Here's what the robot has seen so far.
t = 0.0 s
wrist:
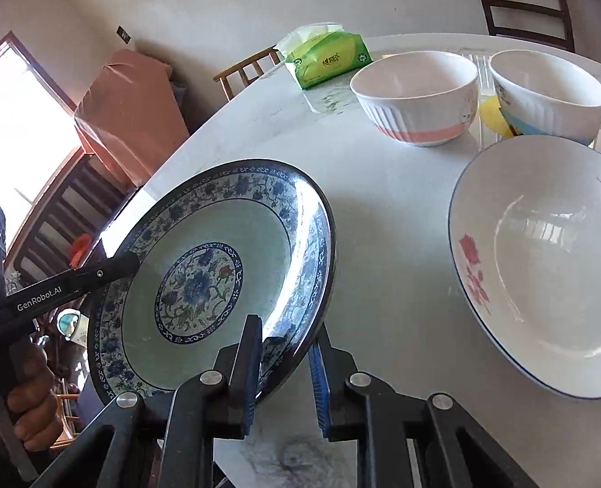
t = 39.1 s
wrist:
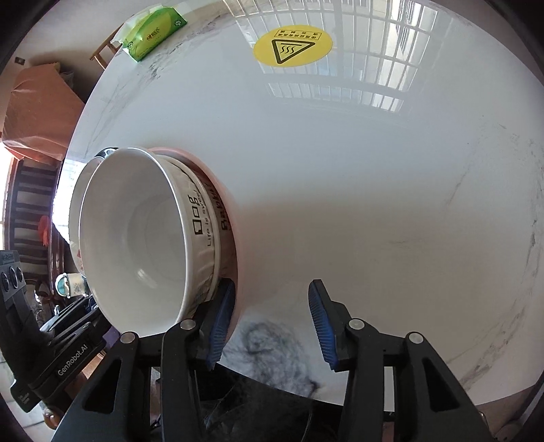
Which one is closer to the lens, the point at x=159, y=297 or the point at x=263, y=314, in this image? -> Comparing how far the point at x=159, y=297 and the point at x=263, y=314 are from the camera, the nearer is the point at x=159, y=297.
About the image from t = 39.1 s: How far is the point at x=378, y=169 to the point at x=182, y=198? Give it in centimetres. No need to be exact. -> The vector from the point at x=378, y=169 to the point at x=182, y=198 has a length of 14 cm.
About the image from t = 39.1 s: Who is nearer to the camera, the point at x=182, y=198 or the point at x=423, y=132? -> In the comparison between the point at x=182, y=198 and the point at x=423, y=132, the closer to the camera is the point at x=182, y=198.
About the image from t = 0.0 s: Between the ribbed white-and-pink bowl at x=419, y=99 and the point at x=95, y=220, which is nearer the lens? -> Of the point at x=95, y=220 and the ribbed white-and-pink bowl at x=419, y=99, the shallower in depth is the ribbed white-and-pink bowl at x=419, y=99.
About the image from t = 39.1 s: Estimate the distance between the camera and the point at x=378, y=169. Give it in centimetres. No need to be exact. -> Seen from the camera, the point at x=378, y=169 lies at a depth of 15 cm.
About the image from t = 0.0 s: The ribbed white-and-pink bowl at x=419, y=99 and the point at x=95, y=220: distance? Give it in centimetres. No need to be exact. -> The ribbed white-and-pink bowl at x=419, y=99 and the point at x=95, y=220 sit about 278 cm from each other.
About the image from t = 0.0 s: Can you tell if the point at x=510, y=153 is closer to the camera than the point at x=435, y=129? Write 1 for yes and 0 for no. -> 1
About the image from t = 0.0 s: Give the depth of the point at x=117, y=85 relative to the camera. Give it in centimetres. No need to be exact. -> Seen from the camera, the point at x=117, y=85 lies at a depth of 149 cm.
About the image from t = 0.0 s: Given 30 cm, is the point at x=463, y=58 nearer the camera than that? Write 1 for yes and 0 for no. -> 1
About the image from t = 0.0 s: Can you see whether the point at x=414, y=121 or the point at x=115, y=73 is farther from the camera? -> Comparing the point at x=115, y=73 and the point at x=414, y=121, the more distant object is the point at x=115, y=73.
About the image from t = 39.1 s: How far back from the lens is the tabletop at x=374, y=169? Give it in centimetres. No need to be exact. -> In camera coordinates, the tabletop at x=374, y=169 has a depth of 15 cm.
